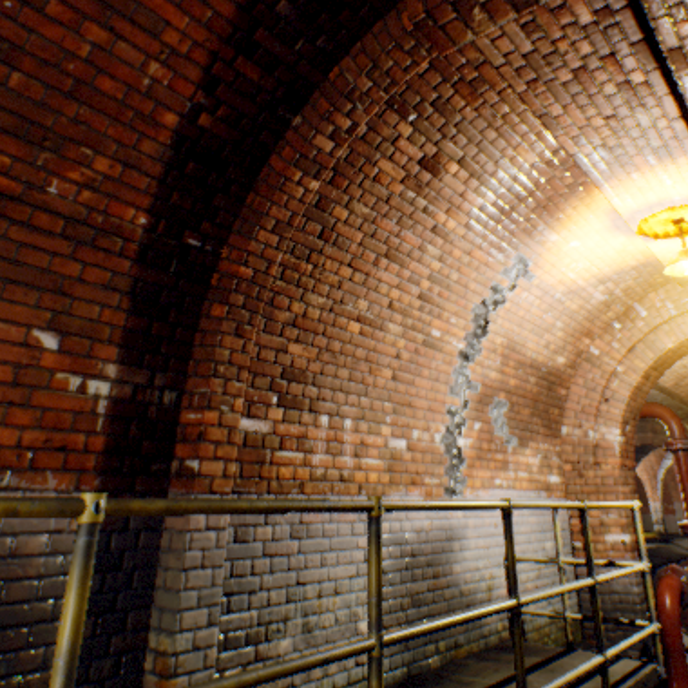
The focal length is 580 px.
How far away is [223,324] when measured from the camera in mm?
3466

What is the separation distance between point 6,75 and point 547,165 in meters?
3.80

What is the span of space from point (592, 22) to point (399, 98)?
1.22m

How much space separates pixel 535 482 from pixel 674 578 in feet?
5.35

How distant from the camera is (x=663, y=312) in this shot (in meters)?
7.22

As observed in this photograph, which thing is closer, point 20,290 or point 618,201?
point 20,290

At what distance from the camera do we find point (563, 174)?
15.5 feet

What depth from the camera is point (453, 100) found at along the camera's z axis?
147 inches

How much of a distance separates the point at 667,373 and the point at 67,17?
41.3 ft

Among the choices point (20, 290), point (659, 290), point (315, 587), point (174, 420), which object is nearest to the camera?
point (20, 290)

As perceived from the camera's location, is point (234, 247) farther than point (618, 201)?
No

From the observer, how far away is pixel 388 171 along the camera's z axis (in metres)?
4.03

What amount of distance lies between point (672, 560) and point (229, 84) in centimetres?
2712

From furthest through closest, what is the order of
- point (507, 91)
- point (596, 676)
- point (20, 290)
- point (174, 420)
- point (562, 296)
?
1. point (562, 296)
2. point (596, 676)
3. point (507, 91)
4. point (174, 420)
5. point (20, 290)

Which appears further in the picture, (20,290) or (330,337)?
(330,337)

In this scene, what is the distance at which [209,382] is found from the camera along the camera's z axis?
3.41 m

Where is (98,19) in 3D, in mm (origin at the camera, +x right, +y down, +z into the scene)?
(-1146, -1521, 2584)

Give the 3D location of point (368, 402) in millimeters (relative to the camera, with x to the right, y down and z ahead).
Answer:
(207, 453, 4815)

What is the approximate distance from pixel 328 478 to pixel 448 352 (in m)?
1.86

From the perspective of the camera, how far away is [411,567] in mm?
5035

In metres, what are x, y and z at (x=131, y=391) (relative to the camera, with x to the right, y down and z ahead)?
(-1.16, 0.24, 3.29)

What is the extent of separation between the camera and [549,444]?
7.51m

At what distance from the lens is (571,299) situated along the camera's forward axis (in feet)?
21.8
